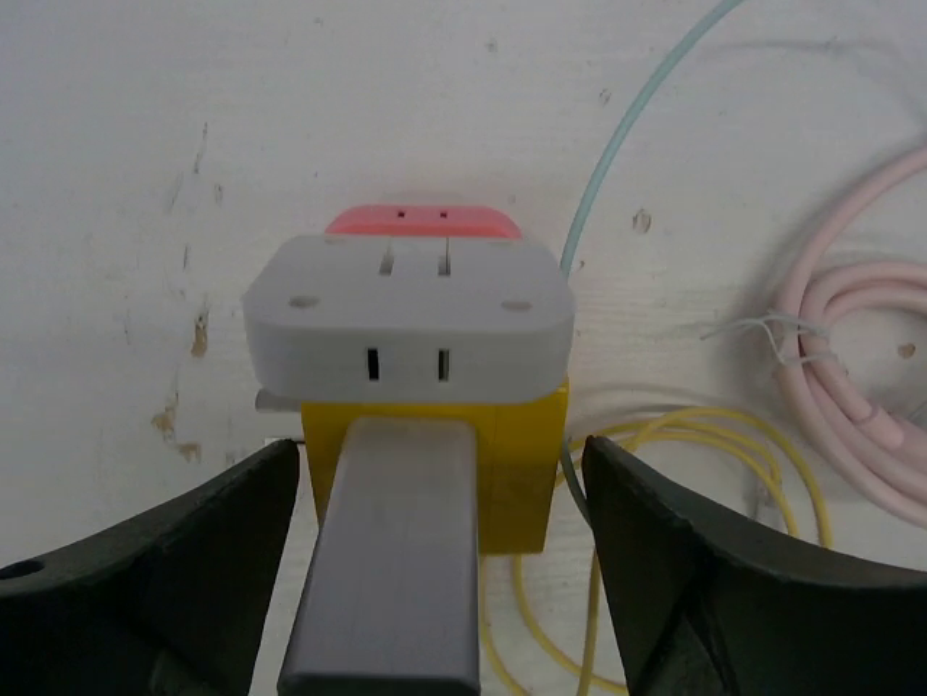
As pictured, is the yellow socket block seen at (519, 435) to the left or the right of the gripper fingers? right
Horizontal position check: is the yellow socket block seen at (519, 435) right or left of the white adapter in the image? right
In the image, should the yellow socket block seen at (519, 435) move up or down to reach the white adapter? up
